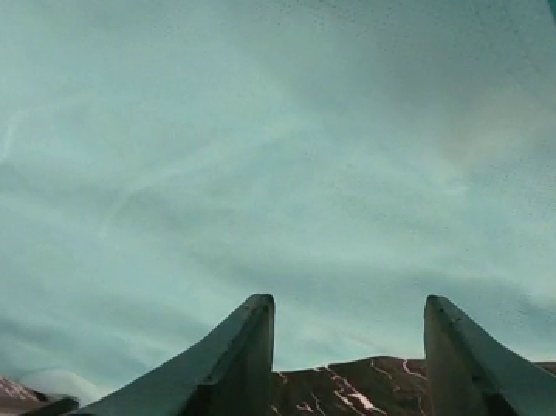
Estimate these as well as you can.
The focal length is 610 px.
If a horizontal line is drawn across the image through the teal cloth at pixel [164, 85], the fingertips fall below it.
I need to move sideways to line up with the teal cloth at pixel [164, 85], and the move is 6.1 cm to the left.
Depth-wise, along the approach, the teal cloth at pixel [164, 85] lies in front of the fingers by 8.6 cm.
